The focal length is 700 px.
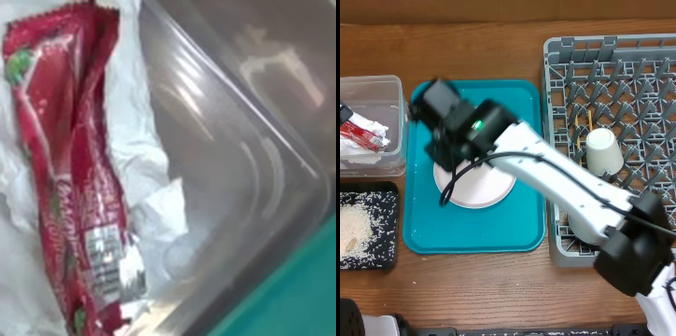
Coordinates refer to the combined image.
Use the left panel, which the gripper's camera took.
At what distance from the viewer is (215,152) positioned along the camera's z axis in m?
0.356

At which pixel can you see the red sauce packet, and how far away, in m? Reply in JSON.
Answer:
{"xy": [74, 172], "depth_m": 0.272}

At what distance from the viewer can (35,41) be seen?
0.277 meters

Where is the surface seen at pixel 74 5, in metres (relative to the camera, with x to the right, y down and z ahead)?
(-0.038, -0.063, 0.278)

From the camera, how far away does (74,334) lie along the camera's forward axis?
26.5 cm

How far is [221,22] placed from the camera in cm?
35.2

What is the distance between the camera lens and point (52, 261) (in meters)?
0.269

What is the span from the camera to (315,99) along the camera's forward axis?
348 millimetres

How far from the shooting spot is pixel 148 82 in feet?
1.138

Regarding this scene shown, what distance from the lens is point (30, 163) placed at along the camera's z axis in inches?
10.69
